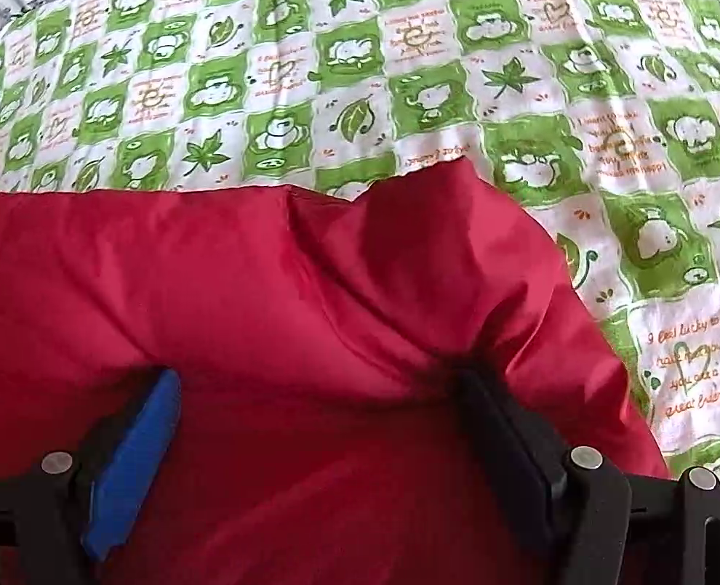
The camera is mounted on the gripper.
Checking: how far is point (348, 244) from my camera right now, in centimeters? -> 10.9 cm from the camera.
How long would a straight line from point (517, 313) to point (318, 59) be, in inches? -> Roughly 7.3 in in a straight line.
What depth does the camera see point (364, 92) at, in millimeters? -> About 208 mm.
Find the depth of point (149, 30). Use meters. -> Somewhere near 0.240 m.
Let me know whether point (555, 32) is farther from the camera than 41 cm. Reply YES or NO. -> NO
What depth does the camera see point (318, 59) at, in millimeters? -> It's roughly 221 mm from the lens.
